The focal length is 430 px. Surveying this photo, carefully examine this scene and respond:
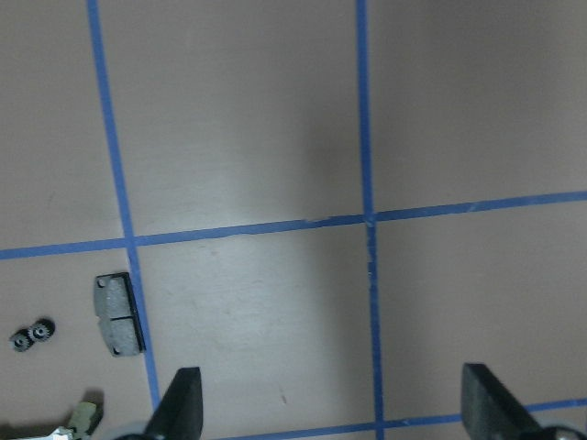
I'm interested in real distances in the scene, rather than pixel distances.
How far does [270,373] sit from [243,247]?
0.472 feet

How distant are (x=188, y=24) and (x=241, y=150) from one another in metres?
0.123

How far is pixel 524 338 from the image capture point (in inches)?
18.09

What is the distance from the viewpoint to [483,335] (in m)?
0.458

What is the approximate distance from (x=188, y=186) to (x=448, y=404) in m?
0.369

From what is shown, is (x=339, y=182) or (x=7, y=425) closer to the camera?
(x=339, y=182)

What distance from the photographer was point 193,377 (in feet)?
0.448

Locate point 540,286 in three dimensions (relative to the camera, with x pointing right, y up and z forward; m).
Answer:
(0.258, -0.068, 0.448)

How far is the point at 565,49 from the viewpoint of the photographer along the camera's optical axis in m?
0.400

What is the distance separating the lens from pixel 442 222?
0.431 m

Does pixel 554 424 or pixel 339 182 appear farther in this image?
pixel 554 424

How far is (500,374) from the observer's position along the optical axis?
468 mm

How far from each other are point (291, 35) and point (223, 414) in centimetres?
40.0

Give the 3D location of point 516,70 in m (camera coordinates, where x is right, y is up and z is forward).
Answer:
(0.210, 0.144, 0.403)

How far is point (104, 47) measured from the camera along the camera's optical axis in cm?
39.0

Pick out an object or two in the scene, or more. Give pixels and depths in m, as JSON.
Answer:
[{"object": "bearing gear", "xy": [32, 334], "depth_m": 0.433}, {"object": "olive shoe", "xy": [87, 415], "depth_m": 0.440}]

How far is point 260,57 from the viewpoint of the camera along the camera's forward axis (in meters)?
0.395

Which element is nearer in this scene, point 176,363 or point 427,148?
point 427,148
